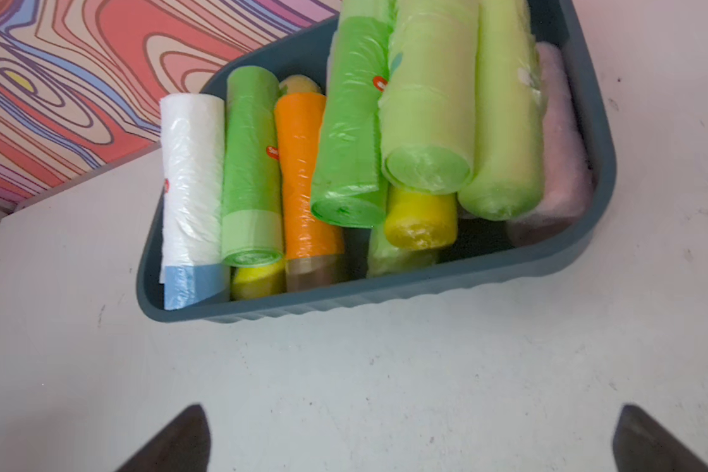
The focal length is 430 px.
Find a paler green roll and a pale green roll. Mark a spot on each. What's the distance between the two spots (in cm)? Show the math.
Paler green roll: at (251, 221), depth ~ 30.3 cm
Pale green roll: at (504, 189), depth ~ 23.2 cm
Offset across the image ~ 16.5 cm
Depth offset = 30.3 - 23.2 = 7.1 cm
Distance = sqrt(offset across the image**2 + depth offset**2) = sqrt(16.5**2 + 7.1**2) = 18.0 cm
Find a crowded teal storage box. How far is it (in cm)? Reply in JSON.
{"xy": [479, 260], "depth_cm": 22.6}
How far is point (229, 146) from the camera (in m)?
0.334
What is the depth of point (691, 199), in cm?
26.6
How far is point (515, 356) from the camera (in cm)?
26.6
